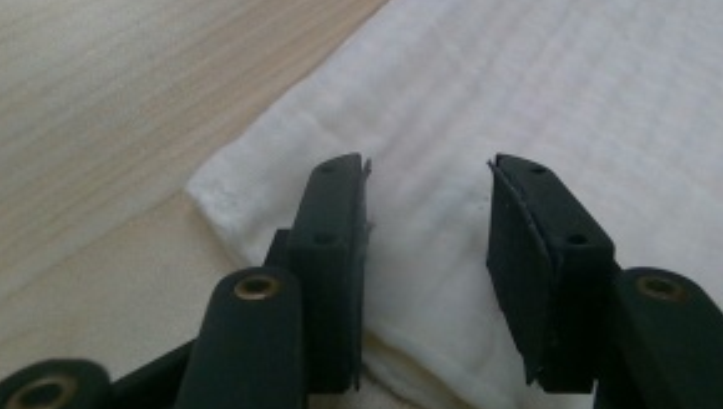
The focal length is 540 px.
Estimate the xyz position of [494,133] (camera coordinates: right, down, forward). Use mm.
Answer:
(29, -16, 117)

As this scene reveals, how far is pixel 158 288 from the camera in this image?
0.351 feet

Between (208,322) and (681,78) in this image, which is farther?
(681,78)

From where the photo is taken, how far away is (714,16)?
0.521 ft

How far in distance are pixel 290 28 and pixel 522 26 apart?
0.207ft

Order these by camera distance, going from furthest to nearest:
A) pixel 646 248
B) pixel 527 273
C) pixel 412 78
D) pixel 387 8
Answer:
1. pixel 387 8
2. pixel 412 78
3. pixel 646 248
4. pixel 527 273

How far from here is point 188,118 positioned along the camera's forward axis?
0.125 meters

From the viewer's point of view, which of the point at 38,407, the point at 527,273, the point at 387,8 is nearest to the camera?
the point at 38,407

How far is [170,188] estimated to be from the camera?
0.383 feet

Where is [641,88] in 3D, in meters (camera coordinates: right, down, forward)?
(0.072, -0.030, 0.134)

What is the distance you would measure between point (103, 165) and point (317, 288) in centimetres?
7.0

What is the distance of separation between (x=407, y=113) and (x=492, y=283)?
0.042 metres

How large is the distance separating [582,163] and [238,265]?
74 mm

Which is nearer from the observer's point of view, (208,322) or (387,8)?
(208,322)

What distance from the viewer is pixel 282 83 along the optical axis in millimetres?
132

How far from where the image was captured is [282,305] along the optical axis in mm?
66

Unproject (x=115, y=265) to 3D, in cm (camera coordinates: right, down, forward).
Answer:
(-4.8, 1.2, 10.8)

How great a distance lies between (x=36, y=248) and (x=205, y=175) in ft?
0.115

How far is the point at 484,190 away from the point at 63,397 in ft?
0.252

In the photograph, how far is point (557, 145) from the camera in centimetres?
11.7

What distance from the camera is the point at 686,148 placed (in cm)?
12.3

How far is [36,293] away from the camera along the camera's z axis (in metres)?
0.104

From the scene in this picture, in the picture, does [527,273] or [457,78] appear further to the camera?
[457,78]
